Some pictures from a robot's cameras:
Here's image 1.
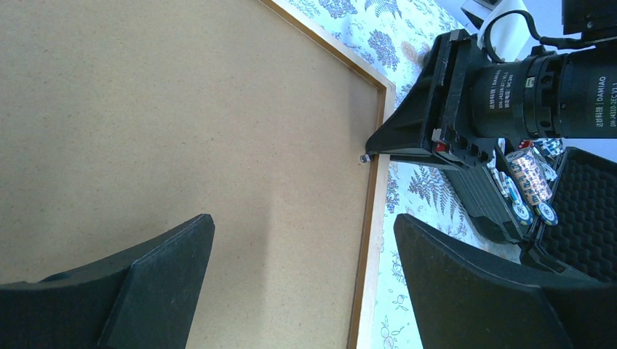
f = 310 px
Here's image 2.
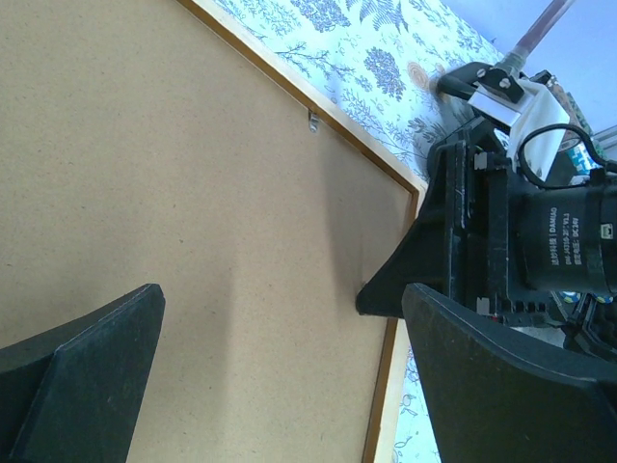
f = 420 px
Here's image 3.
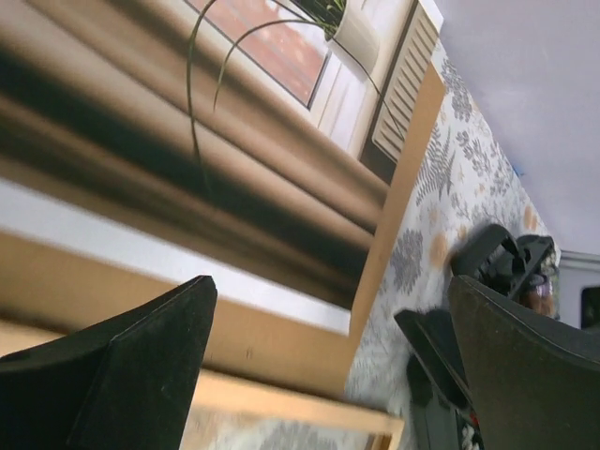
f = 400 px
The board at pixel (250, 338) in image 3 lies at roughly 24.9 cm from the camera.
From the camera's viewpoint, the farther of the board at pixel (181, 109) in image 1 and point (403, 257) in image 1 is the board at pixel (181, 109) in image 1.
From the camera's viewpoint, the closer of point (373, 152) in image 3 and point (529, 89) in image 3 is point (373, 152) in image 3.
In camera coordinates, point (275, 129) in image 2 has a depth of 30.8 cm.
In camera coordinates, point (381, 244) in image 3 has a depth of 33.1 cm.
